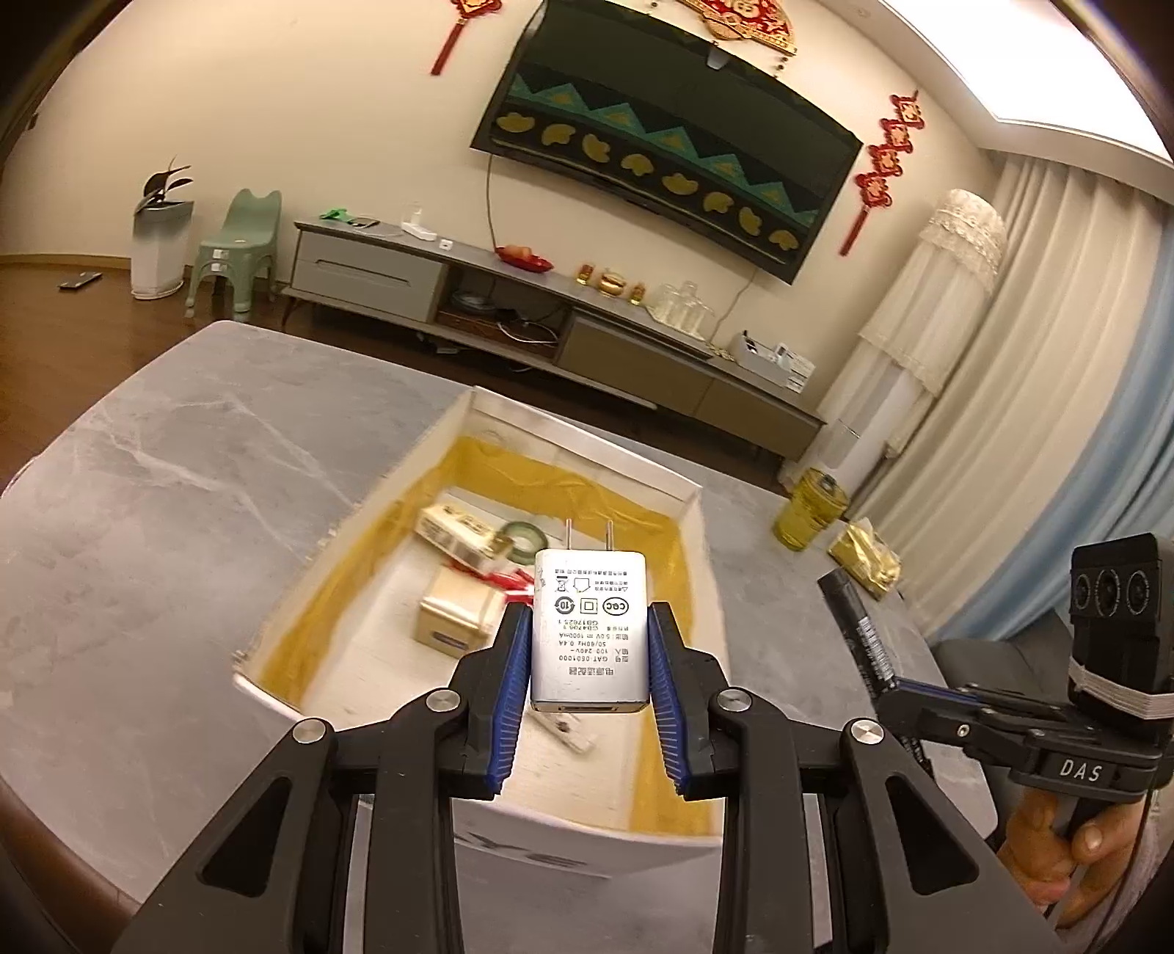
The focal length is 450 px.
**Question:** Distance between the box at pixel x=470, y=441 and the white charger at pixel x=589, y=632 please
Give it in inches. A rough figure will do. Answer in a sentence.
**Answer:** The box and the white charger sit about 13 inches from each other.

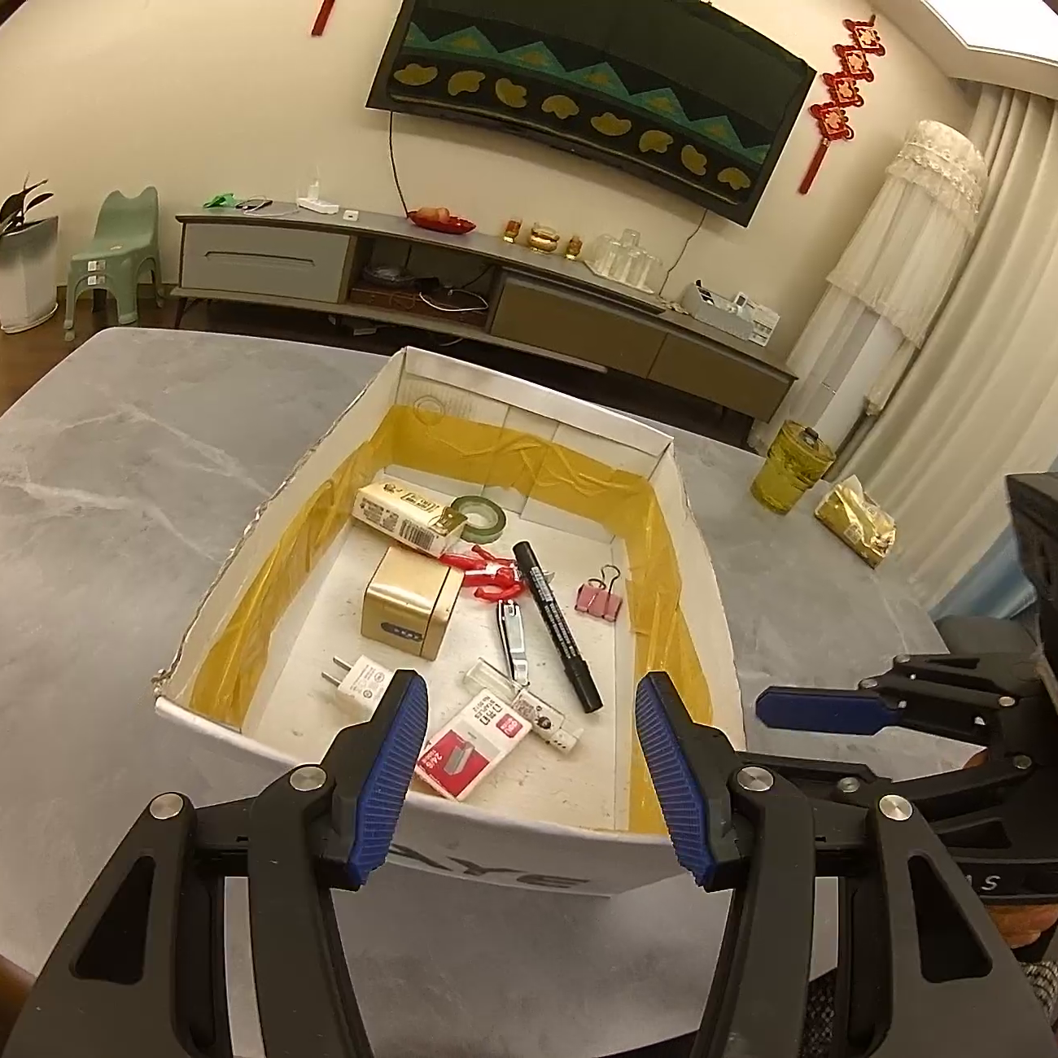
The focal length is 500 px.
**Question:** Distance between the gold packet at pixel x=857, y=522 and the pink binder clip at pixel x=601, y=599 please
Give it in inches. A rough figure will do. Answer in a sentence.
**Answer:** The gold packet and the pink binder clip sit about 20 inches from each other.

